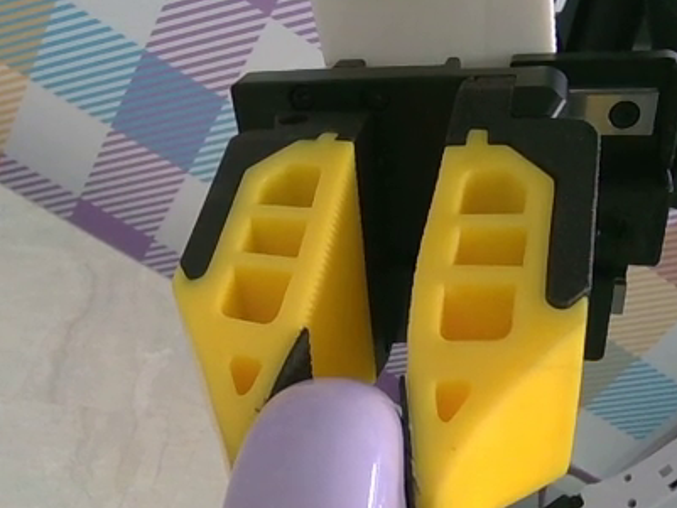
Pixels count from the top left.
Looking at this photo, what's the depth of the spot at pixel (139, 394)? About 51.4 centimetres
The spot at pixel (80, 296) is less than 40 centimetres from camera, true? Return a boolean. False
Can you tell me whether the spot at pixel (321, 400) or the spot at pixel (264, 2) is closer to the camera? The spot at pixel (321, 400)
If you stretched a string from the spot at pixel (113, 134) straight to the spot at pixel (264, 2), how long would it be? About 20.1 centimetres
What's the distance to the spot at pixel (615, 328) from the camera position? About 72.4 centimetres
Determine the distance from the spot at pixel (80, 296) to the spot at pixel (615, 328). About 55.1 centimetres
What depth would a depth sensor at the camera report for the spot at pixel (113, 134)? About 67.9 centimetres
